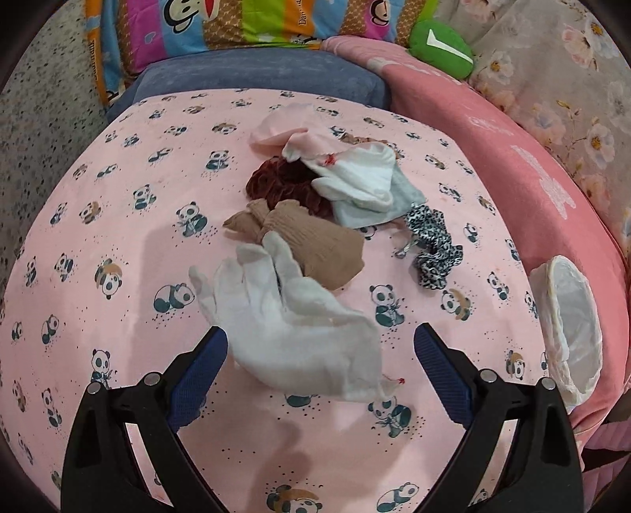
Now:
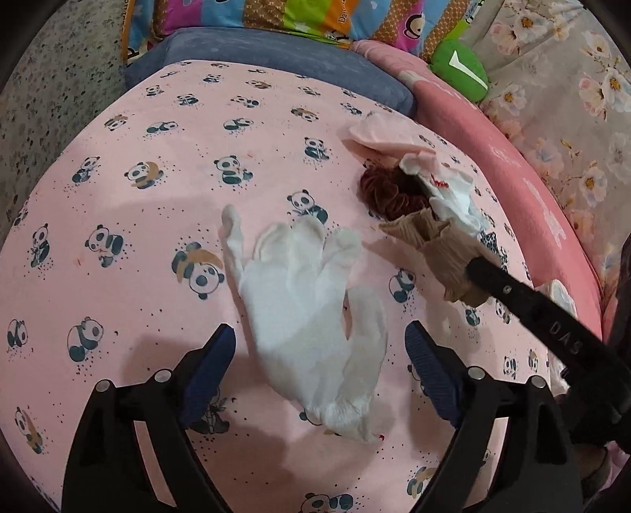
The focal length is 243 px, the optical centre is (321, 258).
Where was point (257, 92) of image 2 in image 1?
[189, 117]
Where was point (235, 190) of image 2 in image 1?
[141, 214]
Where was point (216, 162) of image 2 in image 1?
[134, 193]
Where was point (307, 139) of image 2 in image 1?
[213, 153]
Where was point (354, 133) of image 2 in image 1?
[255, 134]
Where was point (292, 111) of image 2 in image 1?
[213, 128]
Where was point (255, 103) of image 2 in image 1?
[183, 130]
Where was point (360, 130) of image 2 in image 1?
[261, 129]
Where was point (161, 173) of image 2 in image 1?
[99, 209]
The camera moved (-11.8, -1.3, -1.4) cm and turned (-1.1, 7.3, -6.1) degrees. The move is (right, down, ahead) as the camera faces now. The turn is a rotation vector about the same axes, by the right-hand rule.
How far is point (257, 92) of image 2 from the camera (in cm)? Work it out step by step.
Same point in image 1: (189, 117)
Lens distortion: too large to triangulate
Estimated depth ≈ 25.6 cm
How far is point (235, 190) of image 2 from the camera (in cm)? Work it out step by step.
Same point in image 1: (141, 214)
Lens distortion: too large to triangulate
Estimated depth ≈ 16.7 cm
